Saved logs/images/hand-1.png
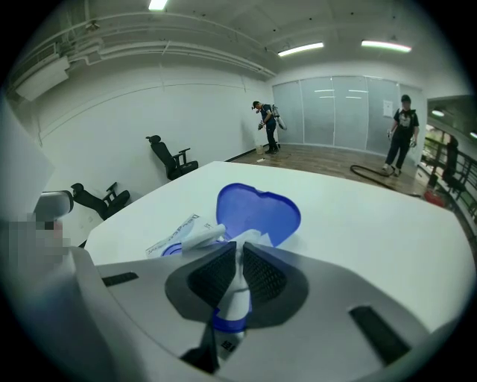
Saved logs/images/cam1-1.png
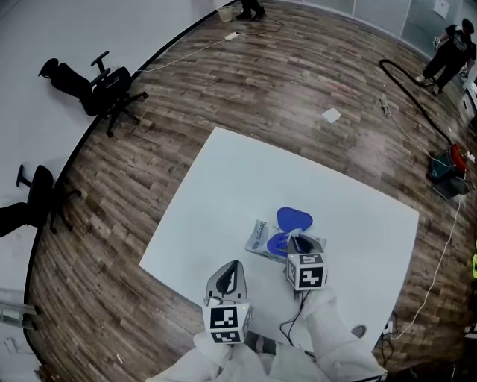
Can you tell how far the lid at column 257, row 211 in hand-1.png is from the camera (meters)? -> approximately 0.13 m
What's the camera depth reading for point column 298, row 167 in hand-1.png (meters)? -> approximately 2.00 m
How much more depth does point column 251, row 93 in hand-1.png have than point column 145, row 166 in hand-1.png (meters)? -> approximately 1.28 m
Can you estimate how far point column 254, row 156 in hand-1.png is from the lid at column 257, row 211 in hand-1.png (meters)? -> approximately 3.19 m
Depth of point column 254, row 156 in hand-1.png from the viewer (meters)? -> approximately 3.14 m
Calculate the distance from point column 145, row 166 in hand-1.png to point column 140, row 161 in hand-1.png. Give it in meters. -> approximately 0.14 m
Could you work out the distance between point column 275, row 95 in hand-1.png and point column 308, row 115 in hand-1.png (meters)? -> approximately 1.43 m
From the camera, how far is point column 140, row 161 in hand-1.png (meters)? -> approximately 1.63 m
